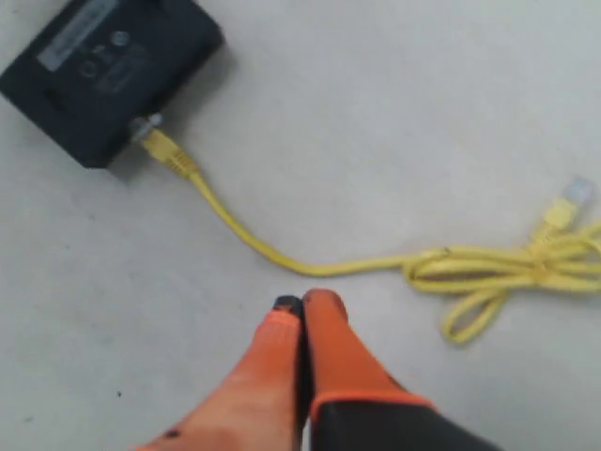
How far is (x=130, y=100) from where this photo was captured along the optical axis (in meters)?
0.196

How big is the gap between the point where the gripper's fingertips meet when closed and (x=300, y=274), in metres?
0.108

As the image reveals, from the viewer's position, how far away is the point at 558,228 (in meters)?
0.216

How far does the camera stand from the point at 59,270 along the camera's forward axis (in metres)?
0.225

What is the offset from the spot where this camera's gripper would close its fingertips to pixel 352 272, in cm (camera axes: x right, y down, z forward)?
(2.5, -0.1, 10.8)

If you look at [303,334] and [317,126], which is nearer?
[303,334]

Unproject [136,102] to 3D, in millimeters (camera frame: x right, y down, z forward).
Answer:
(-69, -43, 196)

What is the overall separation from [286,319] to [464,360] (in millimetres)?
166

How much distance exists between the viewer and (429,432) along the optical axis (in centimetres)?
6.1

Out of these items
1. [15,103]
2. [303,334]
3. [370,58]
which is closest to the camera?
[303,334]

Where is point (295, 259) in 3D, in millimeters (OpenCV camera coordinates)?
(-2, 27, 227)

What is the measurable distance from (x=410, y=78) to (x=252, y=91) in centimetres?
7.6

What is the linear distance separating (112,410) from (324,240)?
0.444 feet

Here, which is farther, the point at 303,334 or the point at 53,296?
the point at 53,296

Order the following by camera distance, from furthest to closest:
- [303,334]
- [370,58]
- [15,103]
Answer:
[370,58]
[15,103]
[303,334]

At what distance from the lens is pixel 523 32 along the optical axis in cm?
22.3

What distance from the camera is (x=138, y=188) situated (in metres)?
0.223

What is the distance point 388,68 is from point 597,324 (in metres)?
0.165

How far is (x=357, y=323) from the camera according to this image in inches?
9.08

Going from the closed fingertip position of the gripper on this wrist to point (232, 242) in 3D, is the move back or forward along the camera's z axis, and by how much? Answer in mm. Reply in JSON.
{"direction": "forward", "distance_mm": 106}

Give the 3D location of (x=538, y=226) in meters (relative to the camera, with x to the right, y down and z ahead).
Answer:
(0.117, 0.010, 0.229)

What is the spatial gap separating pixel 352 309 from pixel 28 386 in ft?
0.540

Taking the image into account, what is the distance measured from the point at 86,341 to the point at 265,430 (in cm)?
19.7

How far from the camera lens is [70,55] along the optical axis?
0.194 m

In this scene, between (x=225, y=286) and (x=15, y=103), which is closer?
(x=15, y=103)

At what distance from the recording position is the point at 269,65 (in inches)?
8.67

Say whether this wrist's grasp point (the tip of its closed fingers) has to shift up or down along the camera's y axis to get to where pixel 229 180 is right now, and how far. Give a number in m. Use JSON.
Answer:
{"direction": "up", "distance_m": 0.046}
